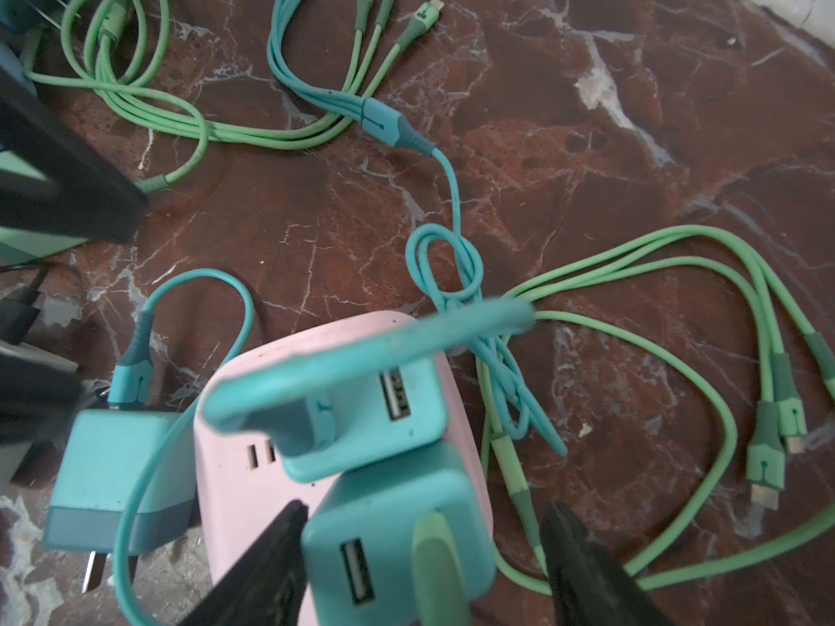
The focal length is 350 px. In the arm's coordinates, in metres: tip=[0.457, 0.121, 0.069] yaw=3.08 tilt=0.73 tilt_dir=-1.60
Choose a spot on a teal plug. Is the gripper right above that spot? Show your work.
Teal plug: at (398, 542)
Spot straight below the gripper: (417, 516)
Offset right in the picture ≈ -0.003 m
Offset up in the picture ≈ 0.000 m
Picture right, in the arm's axes = (cos(yaw), sin(yaw)) = (cos(3.08), sin(3.08)) = (-0.998, 0.062)
Picture up, in the arm's axes = (-sin(yaw), cos(yaw)) = (-0.062, -0.998)
Move = offset right × picture right + offset up × picture up = -0.003 × (-0.998, 0.062) + 0.000 × (-0.062, -0.998) = (0.003, 0.000) m
New position = tip + move = (0.457, 0.121) + (0.003, 0.000) = (0.460, 0.121) m
Length of the move = √(0.003² + 0.000²) = 0.003 m
Lined up (within 0.02 m)? 0.003 < 0.02, so yes
